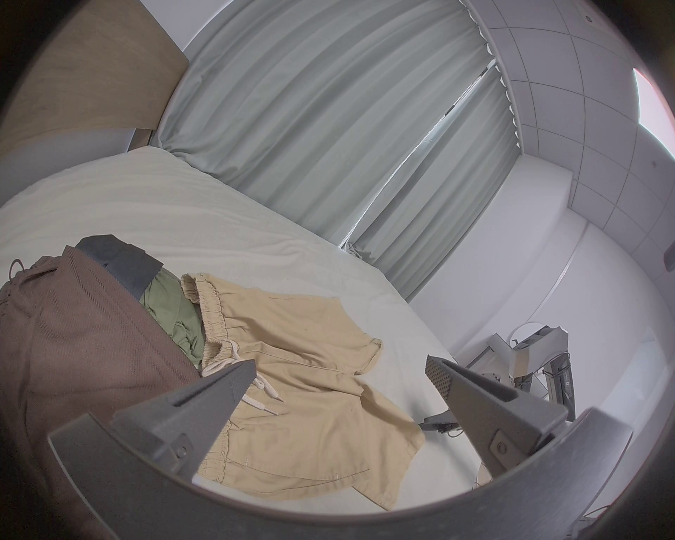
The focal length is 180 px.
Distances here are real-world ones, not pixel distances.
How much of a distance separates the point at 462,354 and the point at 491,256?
120.9 cm

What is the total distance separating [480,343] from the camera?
67.22 inches

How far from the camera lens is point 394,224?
4.849 feet

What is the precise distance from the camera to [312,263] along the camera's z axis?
0.764 meters

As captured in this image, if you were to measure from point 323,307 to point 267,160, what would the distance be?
0.912 m

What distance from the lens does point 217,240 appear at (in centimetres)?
43.4

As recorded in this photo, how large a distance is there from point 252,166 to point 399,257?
151.2 centimetres

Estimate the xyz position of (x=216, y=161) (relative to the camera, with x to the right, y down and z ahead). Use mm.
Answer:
(-648, -584, 781)

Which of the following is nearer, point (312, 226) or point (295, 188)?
point (295, 188)

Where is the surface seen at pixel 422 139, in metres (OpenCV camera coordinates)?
(0.639, -0.984, 1.113)

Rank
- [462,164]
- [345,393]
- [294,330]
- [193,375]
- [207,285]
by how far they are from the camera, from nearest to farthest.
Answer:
[193,375] < [207,285] < [345,393] < [294,330] < [462,164]

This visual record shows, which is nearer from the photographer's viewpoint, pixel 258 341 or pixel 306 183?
pixel 258 341

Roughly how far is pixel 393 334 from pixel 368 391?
0.419 meters

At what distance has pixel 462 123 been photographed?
3.518 feet

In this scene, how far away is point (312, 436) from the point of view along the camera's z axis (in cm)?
19.8

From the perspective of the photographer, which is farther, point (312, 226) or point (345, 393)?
point (312, 226)

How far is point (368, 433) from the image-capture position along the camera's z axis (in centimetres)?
26.3

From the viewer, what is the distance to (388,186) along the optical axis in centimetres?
128.3

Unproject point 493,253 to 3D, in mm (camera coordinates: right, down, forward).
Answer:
(1824, -199, 1713)

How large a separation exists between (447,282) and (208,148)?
2523 mm

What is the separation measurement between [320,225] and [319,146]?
1.748 ft

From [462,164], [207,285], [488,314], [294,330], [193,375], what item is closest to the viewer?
[193,375]

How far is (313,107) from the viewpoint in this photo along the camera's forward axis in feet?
2.681
